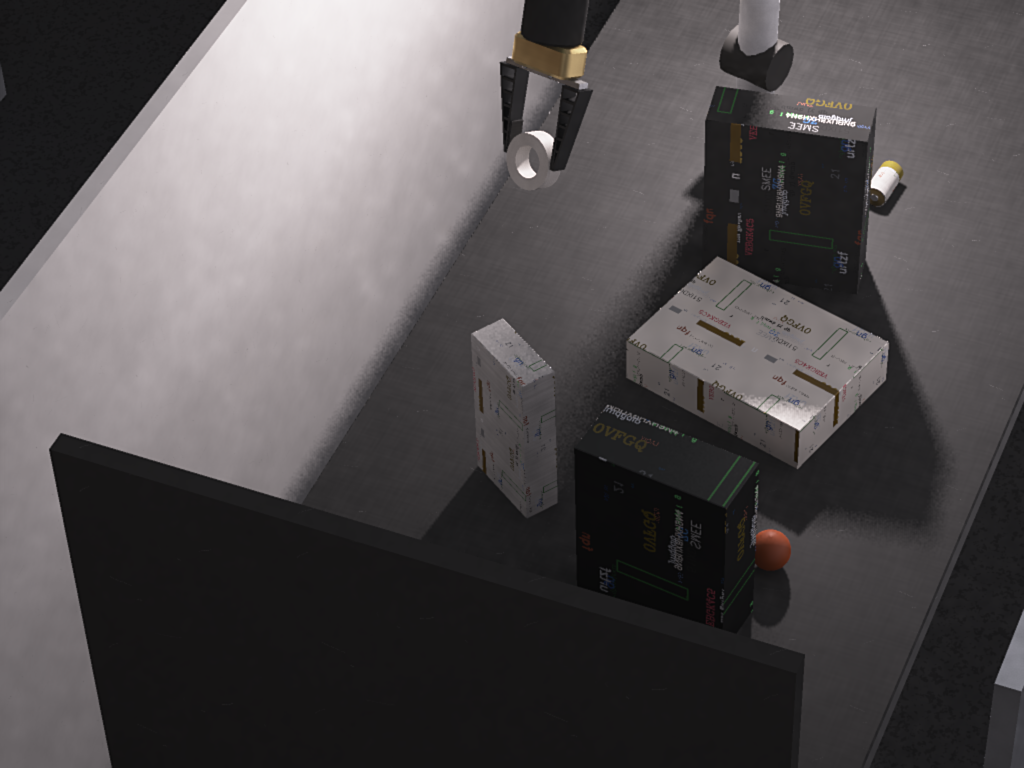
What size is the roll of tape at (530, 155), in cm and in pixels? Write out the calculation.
Physical size ≈ 5.4 cm
Edges: (526, 133), (538, 188)
Size in pixels = √((538 − 526)² + (188 − 133)²) = 56 px
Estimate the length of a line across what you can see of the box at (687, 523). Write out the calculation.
Physical size ≈ 17.4 cm
Edges: (575, 490), (755, 544)
Size in pixels = √((755 − 575)² + (544 − 490)²) = 188 px
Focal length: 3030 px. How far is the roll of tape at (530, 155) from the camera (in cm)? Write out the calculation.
Depth = focal length × physical size ÷ size in pixels = 3030 × 5.4 ÷ 56 = 292.2 cm
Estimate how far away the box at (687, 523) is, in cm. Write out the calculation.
Depth = focal length × physical size ÷ size in pixels = 3030 × 17.4 ÷ 188 = 280.4 cm
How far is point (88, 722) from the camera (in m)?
3.27
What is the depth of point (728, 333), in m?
3.08
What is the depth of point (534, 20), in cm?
288.4
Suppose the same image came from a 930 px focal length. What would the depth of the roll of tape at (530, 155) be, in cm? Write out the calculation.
Depth = focal length × physical size ÷ size in pixels = 930 × 5.4 ÷ 56 = 89.7 cm
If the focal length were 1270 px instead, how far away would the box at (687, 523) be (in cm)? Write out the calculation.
Depth = focal length × physical size ÷ size in pixels = 1270 × 17.4 ÷ 188 = 117.5 cm
